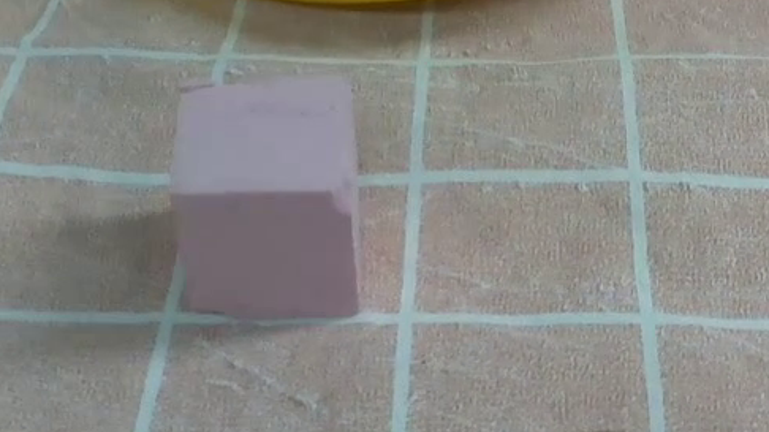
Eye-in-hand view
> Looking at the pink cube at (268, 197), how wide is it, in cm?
roughly 3.5 cm
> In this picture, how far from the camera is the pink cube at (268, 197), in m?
roughly 0.272 m
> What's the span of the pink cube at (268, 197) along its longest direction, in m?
roughly 0.049 m
